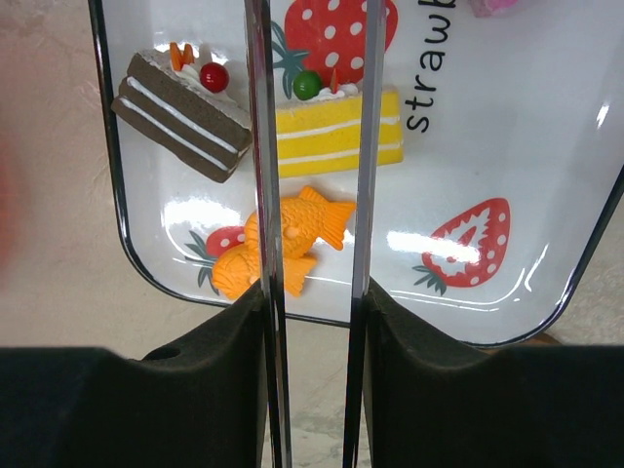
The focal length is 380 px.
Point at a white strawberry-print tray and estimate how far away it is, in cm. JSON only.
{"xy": [492, 212], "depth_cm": 21.1}
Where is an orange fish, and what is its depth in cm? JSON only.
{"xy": [310, 216], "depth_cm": 20.9}
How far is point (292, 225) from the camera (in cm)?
20.8
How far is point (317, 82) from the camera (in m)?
0.18
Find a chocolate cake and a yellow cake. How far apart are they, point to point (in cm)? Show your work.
Chocolate cake: pixel (196, 122), depth ≈ 18.2 cm
Yellow cake: pixel (317, 131), depth ≈ 17.7 cm
Offset across the image ≈ 5.8 cm
Depth offset = 18.2 - 17.7 = 0.5 cm
Straight-line distance = √(offset across the image² + depth offset²) = √(5.8² + 0.5²) = 5.8 cm
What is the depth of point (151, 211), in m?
0.23
